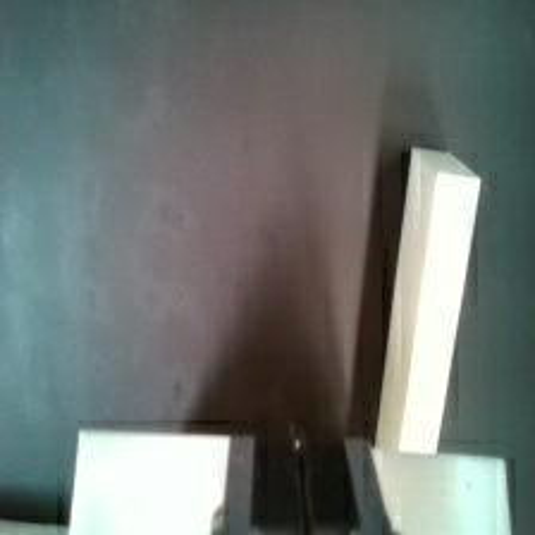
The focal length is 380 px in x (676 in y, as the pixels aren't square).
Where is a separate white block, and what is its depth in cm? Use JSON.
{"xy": [443, 194], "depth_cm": 17.1}
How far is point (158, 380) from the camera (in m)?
0.22
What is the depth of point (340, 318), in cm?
21.5
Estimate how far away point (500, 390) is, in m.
0.23
